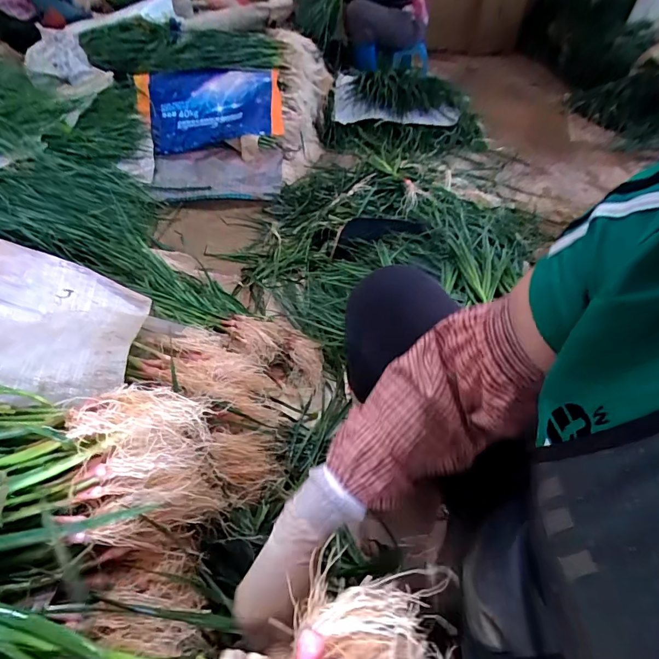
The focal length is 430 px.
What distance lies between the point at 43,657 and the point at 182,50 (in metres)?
1.758

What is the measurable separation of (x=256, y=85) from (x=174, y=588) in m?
1.610

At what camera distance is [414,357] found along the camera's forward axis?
0.402 meters

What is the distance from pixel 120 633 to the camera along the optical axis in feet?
1.261

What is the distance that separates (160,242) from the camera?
136.8cm

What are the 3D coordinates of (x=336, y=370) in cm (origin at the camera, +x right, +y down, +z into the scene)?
(1.5, 9.1, 95.8)

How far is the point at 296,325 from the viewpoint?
1.040 meters

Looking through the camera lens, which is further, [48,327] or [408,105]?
[408,105]

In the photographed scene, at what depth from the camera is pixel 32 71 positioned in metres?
1.823

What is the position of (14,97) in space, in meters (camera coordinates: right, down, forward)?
(-0.986, -0.728, 1.345)

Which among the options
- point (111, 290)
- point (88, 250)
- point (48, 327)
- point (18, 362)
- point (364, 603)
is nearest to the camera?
point (364, 603)

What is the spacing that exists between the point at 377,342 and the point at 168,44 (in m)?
1.595

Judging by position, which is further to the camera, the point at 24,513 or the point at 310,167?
the point at 310,167

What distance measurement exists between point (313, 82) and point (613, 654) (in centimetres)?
197.1

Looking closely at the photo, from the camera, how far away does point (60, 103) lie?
1255 millimetres

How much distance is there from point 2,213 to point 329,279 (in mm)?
840

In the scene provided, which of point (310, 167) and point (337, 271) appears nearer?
point (337, 271)

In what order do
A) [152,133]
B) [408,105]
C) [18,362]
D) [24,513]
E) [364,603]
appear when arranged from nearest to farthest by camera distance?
1. [364,603]
2. [24,513]
3. [18,362]
4. [152,133]
5. [408,105]

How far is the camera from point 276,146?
163.8cm

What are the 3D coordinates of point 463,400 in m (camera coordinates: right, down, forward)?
(0.116, 0.062, 0.372)

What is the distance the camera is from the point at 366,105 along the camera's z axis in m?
2.375

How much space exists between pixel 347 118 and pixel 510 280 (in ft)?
5.303

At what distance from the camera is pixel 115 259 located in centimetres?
110.8
